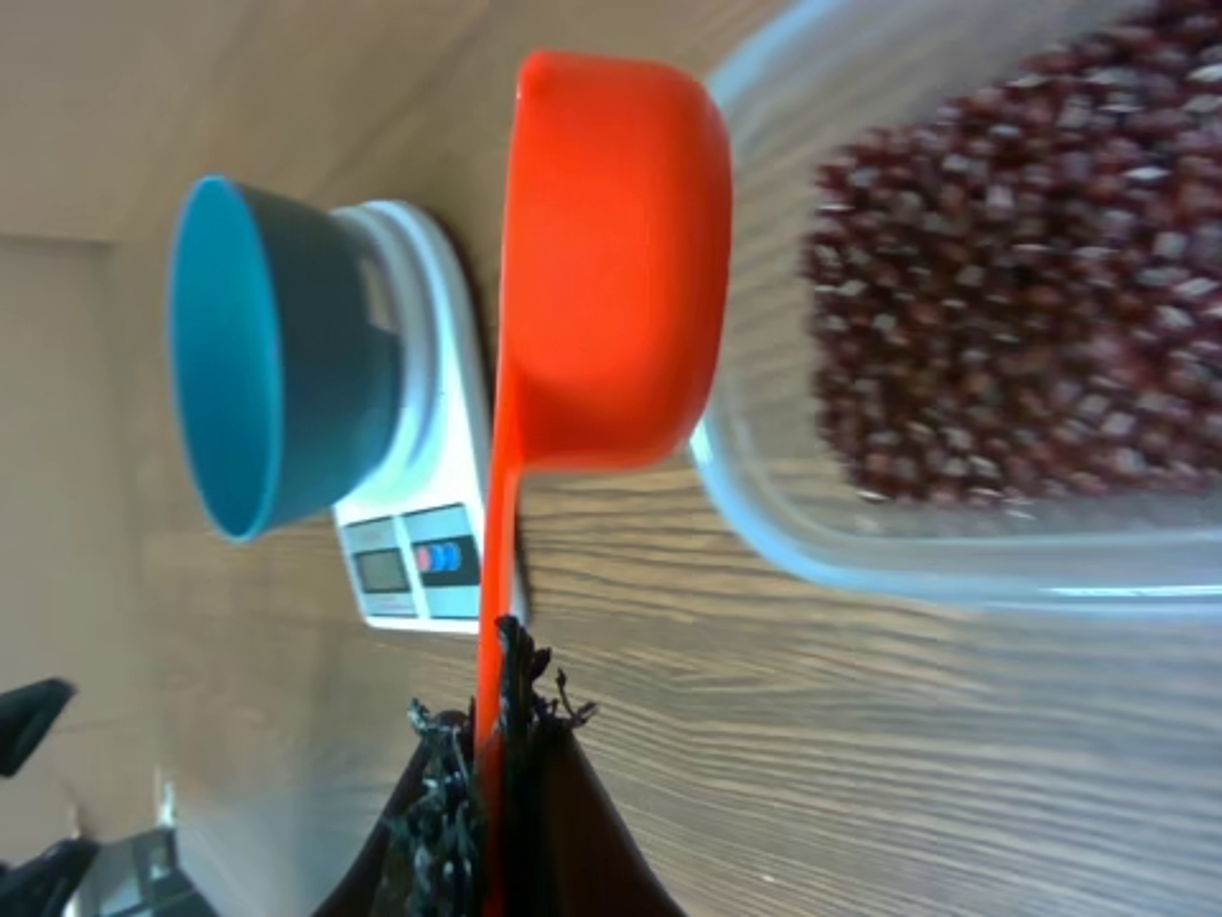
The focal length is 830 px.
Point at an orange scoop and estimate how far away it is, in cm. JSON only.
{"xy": [617, 166], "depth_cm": 9.7}
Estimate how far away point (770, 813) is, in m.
0.27
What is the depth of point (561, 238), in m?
0.10
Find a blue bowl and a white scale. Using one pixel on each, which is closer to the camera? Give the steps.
Blue bowl: pixel (283, 357), depth ≈ 31.5 cm
White scale: pixel (413, 510), depth ≈ 41.0 cm
Compare the depths: 31.5 < 41.0
Closer: blue bowl
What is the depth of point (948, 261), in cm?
17.8
